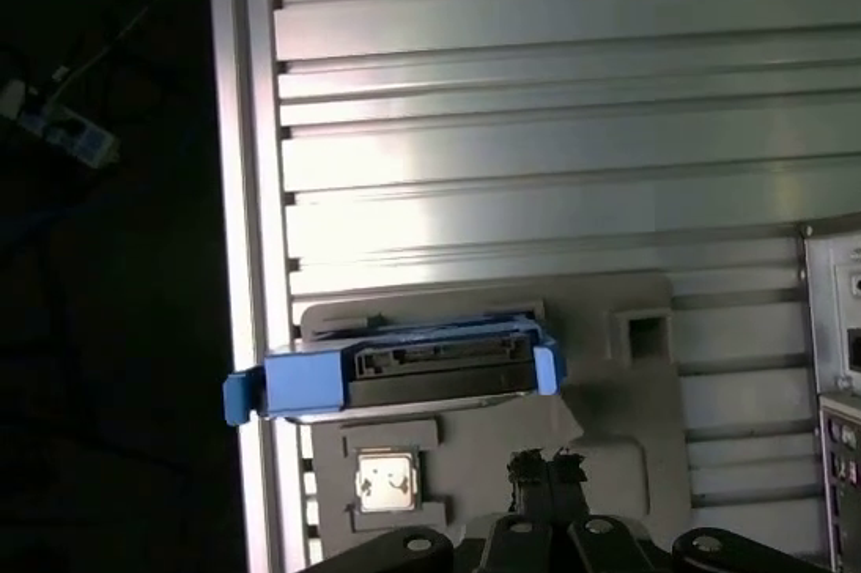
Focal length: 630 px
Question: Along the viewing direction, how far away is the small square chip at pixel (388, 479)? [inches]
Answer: Roughly 13.7 inches from the viewpoint.

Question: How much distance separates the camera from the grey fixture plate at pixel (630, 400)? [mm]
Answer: Depth: 365 millimetres.

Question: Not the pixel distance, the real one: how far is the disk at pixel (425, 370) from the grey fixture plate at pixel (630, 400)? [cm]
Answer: Best guess: 18.5 centimetres.

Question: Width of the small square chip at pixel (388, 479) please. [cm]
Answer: Around 3.6 centimetres across.

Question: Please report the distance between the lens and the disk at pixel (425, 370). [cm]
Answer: Around 21.6 centimetres.

